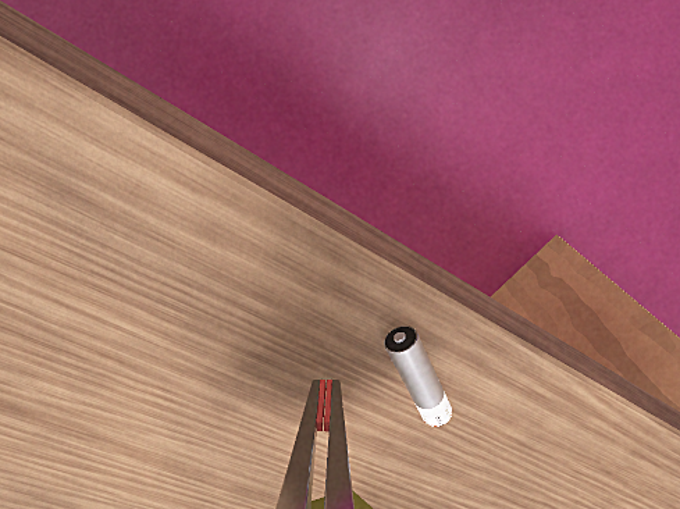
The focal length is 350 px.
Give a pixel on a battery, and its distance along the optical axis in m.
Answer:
[417,374], 0.140 m

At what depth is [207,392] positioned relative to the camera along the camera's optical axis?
167mm

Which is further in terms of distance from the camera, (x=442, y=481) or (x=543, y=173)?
(x=543, y=173)

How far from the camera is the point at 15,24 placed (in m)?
0.109

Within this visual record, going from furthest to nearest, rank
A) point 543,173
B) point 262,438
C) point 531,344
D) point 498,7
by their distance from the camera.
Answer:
point 543,173, point 498,7, point 262,438, point 531,344

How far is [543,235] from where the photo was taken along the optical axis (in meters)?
0.864

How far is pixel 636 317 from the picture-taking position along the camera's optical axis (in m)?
0.611

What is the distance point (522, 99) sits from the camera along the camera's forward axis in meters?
0.713

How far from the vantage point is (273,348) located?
153 mm

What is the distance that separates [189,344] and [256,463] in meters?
0.092

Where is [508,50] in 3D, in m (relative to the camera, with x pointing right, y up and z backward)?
(0.321, 0.389, -0.672)

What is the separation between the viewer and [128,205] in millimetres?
121

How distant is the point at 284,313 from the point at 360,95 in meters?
0.670

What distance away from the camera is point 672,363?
535mm

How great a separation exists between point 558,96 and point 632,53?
0.460ft

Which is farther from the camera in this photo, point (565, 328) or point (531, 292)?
point (531, 292)

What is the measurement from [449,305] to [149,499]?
221 millimetres

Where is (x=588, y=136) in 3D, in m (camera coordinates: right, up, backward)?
(0.531, 0.251, -0.748)
